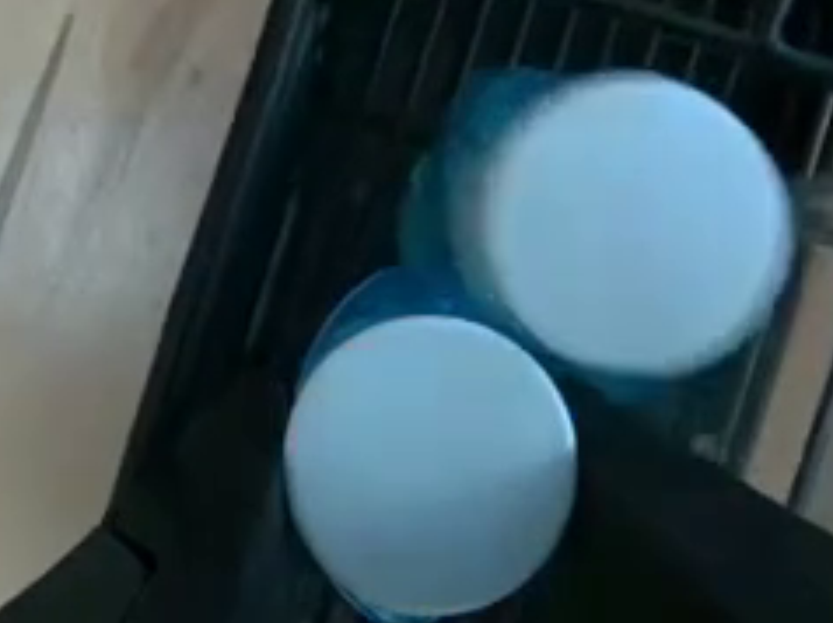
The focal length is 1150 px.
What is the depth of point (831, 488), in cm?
10.0
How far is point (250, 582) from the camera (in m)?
0.069
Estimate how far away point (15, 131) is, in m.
0.184
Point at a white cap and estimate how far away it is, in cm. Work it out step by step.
Pixel: (432, 428)
Endpoints: (428, 316), (428, 614)
Size in the image = 614 − 316 = 298 px
Real size ≈ 2.2 cm
Depth = focal length × real size / size in the image = 1150 × 2.2 / 298 = 8.5 cm
